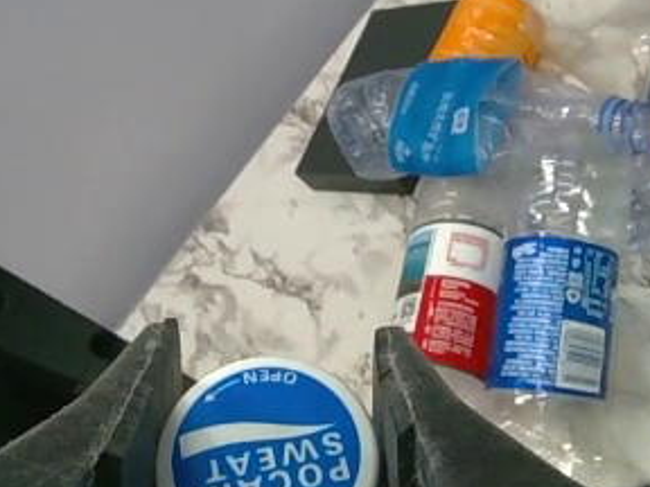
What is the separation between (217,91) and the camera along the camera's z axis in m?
0.777

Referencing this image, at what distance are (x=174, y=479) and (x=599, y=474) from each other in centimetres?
37.2

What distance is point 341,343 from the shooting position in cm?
59.1

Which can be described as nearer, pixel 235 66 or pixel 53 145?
pixel 53 145

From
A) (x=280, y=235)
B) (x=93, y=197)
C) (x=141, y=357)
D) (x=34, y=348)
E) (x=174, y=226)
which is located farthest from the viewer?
(x=174, y=226)

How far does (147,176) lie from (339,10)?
234 millimetres

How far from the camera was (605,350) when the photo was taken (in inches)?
16.87

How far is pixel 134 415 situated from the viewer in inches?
4.10

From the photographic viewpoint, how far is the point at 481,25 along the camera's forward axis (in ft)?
1.880

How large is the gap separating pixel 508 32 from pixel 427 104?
0.082m

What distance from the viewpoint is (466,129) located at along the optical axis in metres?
0.511

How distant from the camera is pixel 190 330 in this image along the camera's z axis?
27.40 inches

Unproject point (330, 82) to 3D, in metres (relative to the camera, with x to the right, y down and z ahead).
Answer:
(0.004, -0.137, 0.751)

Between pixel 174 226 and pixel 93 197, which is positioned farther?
pixel 174 226

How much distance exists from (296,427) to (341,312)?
19.24 inches

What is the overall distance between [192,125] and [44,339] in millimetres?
557

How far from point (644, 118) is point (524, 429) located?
0.183m

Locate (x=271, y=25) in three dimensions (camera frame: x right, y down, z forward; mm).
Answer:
(-47, -193, 781)

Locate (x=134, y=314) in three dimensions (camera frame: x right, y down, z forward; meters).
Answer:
(-0.162, 0.060, 0.753)

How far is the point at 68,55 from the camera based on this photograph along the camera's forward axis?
695 millimetres

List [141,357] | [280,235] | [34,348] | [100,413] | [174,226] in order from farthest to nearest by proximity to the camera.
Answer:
[174,226] → [280,235] → [34,348] → [141,357] → [100,413]

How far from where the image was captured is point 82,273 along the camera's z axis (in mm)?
769

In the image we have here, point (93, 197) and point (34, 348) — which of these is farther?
point (93, 197)
